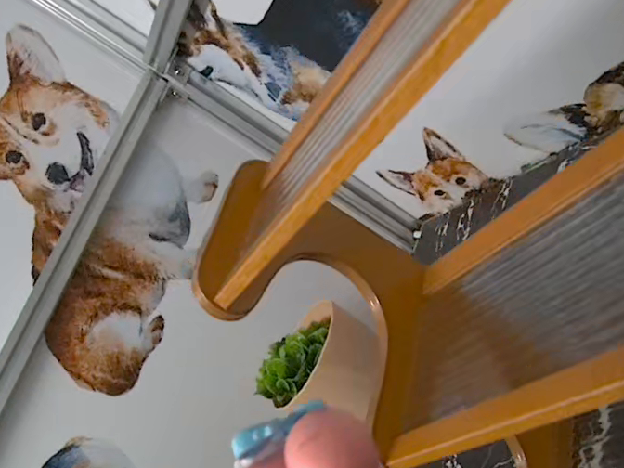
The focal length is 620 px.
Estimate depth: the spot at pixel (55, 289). It's 73.8 centimetres away.
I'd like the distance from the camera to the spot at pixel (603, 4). That's 56.0 centimetres.
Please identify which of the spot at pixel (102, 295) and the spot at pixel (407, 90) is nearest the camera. It looks like the spot at pixel (407, 90) is nearer.
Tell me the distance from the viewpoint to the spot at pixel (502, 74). 67.0 centimetres from the camera.
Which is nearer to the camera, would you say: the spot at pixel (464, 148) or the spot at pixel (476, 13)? The spot at pixel (476, 13) sits closer.
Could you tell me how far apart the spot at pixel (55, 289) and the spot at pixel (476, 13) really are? Somewhere around 65.4 centimetres.
